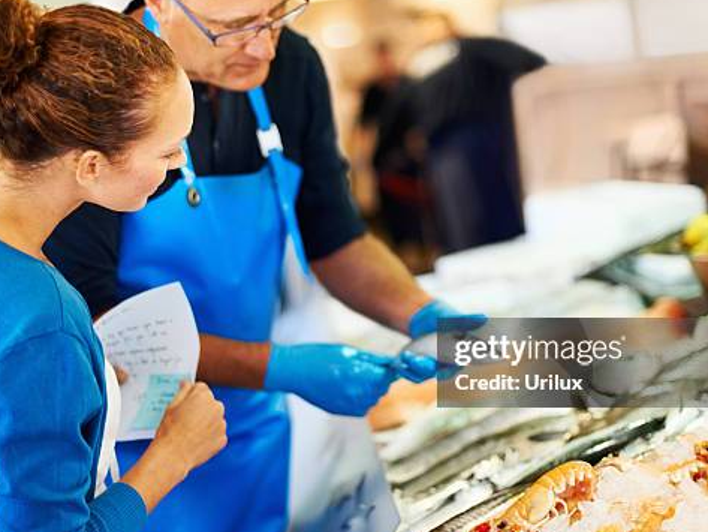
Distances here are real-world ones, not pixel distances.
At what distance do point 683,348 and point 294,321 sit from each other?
24.9 inches

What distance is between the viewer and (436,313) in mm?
1592

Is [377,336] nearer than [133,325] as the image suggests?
No

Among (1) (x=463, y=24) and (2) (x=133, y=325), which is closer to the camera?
(2) (x=133, y=325)

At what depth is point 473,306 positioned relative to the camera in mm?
1743

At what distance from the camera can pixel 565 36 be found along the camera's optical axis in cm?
157

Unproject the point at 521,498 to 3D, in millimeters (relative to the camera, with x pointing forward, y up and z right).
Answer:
(1369, -314, 227)

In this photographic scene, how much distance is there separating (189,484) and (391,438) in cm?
39

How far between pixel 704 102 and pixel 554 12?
0.29m

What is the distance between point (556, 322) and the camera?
1.44 m

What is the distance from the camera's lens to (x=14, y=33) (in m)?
1.01

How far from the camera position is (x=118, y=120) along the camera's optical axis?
3.41ft

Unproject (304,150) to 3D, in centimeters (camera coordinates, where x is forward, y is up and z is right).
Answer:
(159, 18, -8)

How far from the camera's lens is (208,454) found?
1.30 metres

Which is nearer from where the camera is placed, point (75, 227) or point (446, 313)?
point (75, 227)

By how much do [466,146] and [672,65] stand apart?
530 mm

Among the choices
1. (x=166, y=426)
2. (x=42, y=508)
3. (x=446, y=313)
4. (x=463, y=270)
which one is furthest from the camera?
(x=463, y=270)

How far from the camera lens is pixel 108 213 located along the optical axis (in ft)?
4.38

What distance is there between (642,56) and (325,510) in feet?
2.87

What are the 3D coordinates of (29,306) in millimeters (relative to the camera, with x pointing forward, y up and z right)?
(1009, -40, -325)

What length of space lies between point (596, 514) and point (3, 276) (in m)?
0.80

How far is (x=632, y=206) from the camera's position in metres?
1.77

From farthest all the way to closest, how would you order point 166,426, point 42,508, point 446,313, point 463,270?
point 463,270, point 446,313, point 166,426, point 42,508
